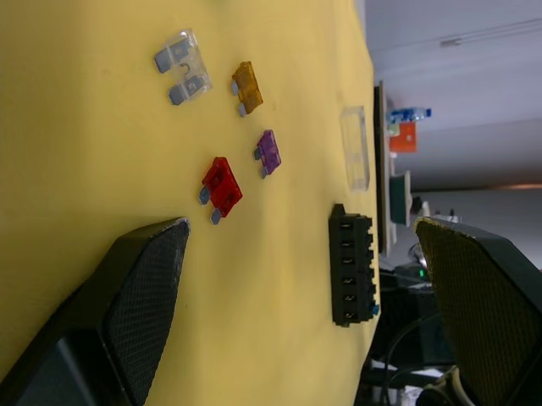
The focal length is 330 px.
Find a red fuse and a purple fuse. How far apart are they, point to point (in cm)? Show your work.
Red fuse: pixel (221, 189), depth ≈ 11.8 cm
Purple fuse: pixel (266, 151), depth ≈ 15.7 cm
Gap across the image ≈ 2.5 cm
Depth gap = 15.7 - 11.8 = 3.9 cm
Total distance = √(gap across the image² + depth gap²) = √(2.5² + 3.9²) = 4.6 cm
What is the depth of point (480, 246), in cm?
7.1
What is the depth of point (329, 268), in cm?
28.0
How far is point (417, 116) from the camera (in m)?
1.337
